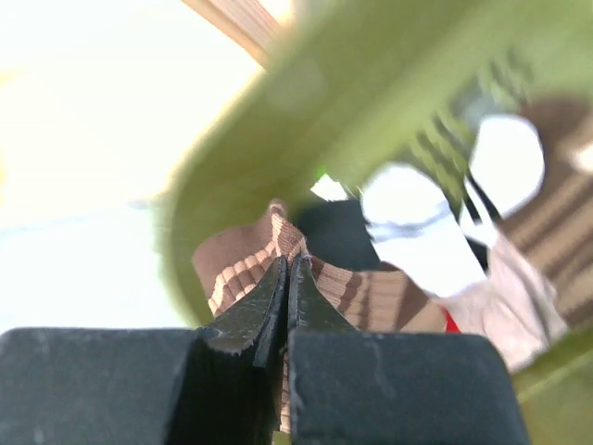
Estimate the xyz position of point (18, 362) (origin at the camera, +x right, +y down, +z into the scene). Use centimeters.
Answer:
(-2.5, 1.3, 3.2)

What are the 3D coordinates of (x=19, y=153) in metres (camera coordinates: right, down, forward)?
(-0.453, -0.108, 0.575)

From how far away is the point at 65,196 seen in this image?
53.1 centimetres

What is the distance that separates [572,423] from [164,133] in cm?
47.8

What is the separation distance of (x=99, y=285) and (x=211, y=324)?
50.2cm

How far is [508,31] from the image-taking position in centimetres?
30.2

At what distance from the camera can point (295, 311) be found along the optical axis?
8.8 centimetres

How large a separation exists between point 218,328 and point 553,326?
27.0cm

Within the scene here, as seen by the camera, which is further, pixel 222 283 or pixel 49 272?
pixel 49 272

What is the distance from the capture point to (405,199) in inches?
12.06

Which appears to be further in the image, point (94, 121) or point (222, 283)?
point (94, 121)

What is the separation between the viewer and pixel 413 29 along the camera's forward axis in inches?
10.22

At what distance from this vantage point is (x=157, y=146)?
465 mm

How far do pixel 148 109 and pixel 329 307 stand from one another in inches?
18.30

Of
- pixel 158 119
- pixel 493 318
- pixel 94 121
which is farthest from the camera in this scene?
pixel 94 121

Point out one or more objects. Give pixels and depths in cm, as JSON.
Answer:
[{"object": "blurred olive-green plastic bin", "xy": [278, 111], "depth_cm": 24.8}]

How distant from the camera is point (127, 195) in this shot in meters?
0.42

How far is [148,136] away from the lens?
1.544 feet
